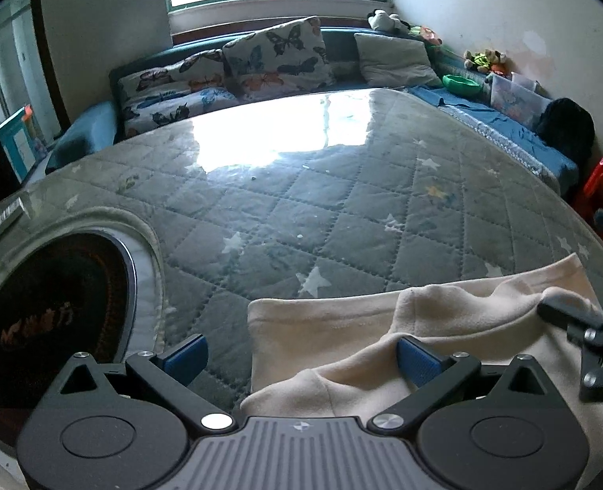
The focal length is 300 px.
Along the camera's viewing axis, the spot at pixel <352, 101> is 464 mm out.
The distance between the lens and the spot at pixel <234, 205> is 262 mm.
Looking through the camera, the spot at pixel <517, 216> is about 249 mm away.
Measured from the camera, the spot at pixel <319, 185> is 279 mm away.
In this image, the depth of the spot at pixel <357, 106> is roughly 443 mm.
